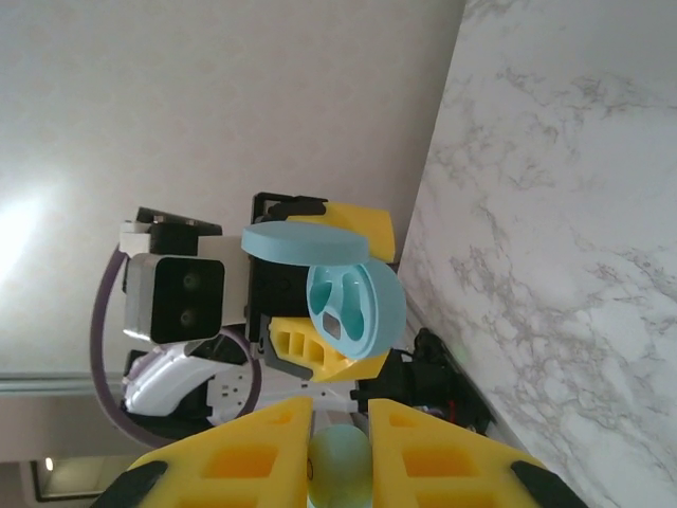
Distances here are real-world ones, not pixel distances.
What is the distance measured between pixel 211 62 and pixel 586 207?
556 millimetres

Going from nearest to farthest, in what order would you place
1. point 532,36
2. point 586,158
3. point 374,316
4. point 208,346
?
point 374,316 → point 208,346 → point 586,158 → point 532,36

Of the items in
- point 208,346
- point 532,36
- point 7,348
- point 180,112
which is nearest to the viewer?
point 208,346

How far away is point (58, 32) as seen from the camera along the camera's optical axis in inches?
22.60

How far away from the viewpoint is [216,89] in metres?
0.654

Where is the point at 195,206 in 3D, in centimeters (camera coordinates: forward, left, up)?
(72.0, 24.8, 8.7)

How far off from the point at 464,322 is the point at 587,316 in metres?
0.204

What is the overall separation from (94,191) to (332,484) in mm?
720

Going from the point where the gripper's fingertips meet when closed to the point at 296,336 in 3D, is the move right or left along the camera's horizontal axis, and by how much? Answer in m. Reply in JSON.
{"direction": "left", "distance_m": 0.020}

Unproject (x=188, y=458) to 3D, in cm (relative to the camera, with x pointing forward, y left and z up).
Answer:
(6.5, 2.3, -3.2)

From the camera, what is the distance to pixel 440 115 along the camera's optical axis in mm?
689

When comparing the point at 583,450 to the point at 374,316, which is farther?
the point at 583,450

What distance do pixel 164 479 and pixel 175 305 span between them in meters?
0.145

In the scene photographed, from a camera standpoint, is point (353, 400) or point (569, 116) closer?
point (569, 116)

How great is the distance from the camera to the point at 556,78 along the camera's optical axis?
445mm

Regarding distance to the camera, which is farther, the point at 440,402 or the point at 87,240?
the point at 87,240

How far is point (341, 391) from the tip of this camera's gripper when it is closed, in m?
0.468

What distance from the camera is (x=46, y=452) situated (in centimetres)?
191.3

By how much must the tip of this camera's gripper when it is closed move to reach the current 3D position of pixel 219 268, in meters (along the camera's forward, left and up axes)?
(0.121, 0.061, 0.030)

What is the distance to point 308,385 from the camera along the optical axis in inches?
21.70

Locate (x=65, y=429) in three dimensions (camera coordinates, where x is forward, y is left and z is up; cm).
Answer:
(188.9, 125.0, -78.5)

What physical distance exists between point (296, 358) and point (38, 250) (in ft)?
2.244

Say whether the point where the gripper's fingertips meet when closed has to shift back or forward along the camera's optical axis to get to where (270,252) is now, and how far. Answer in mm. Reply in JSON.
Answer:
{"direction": "forward", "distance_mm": 44}

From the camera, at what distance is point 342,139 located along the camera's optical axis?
2.426 ft

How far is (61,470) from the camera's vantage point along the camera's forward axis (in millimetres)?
2786

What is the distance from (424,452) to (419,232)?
0.677 m

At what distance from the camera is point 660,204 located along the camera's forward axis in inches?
12.98
